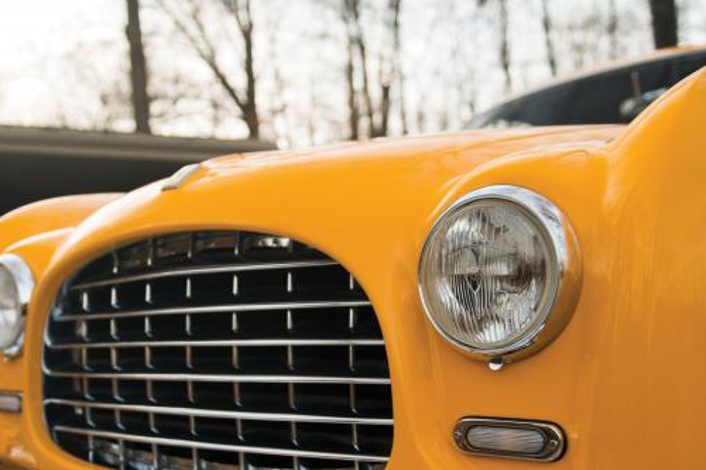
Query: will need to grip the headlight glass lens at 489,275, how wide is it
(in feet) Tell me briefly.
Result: Roughly 0.6 feet.
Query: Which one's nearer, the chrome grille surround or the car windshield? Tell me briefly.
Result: The closer one is the chrome grille surround.
